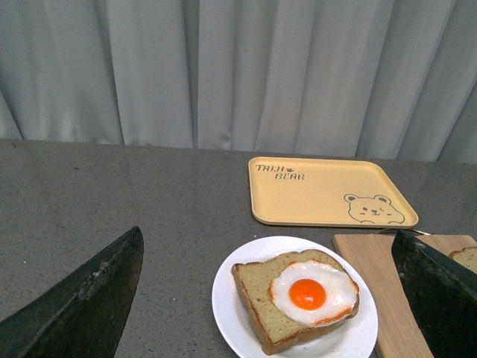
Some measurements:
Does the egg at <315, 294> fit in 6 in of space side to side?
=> yes
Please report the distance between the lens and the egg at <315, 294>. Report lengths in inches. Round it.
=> 13
